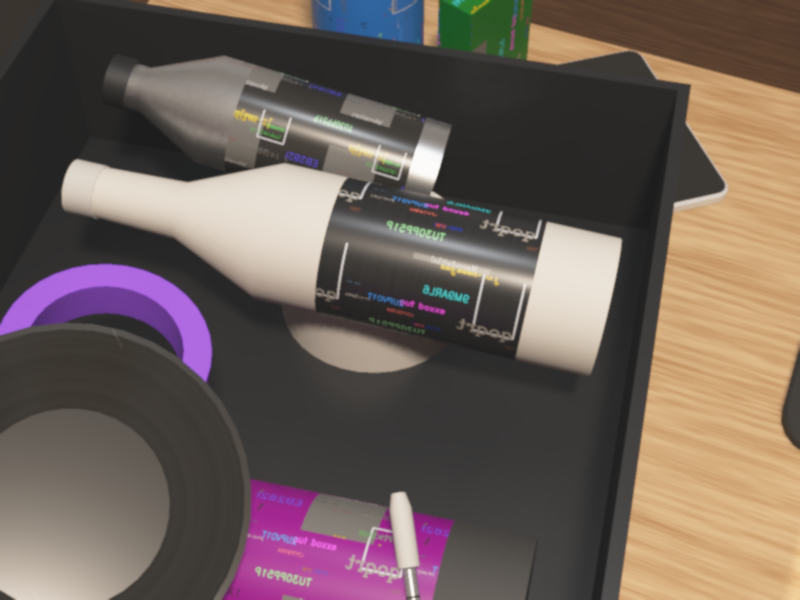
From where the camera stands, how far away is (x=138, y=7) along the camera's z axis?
0.808 meters

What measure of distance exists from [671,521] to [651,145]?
23.0cm

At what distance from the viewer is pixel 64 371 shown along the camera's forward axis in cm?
59.9

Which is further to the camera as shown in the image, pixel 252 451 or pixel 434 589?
pixel 252 451

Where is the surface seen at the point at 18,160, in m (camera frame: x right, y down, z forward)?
(-0.235, -0.086, 0.803)

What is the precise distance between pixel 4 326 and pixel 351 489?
0.677ft

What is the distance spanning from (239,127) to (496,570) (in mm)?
294

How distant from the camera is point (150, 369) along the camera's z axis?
601 millimetres

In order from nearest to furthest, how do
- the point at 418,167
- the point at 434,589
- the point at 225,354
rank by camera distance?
the point at 434,589
the point at 418,167
the point at 225,354

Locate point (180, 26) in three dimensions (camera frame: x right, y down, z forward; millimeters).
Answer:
(-136, -169, 808)

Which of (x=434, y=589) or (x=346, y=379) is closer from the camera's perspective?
(x=434, y=589)

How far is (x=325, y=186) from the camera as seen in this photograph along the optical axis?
690mm

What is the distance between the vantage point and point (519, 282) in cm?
66.5

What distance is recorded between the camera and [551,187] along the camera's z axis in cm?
83.7

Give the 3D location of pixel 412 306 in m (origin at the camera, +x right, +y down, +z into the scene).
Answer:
(0.006, 0.003, 0.678)

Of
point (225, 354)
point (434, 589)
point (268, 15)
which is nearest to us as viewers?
point (434, 589)

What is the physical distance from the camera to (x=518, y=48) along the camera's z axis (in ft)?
3.061

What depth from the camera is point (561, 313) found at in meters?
0.664

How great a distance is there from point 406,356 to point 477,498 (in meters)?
0.098

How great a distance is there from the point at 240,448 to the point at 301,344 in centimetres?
19.2

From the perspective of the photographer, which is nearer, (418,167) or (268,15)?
(418,167)

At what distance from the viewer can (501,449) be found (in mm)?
734

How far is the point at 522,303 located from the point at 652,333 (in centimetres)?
6.9
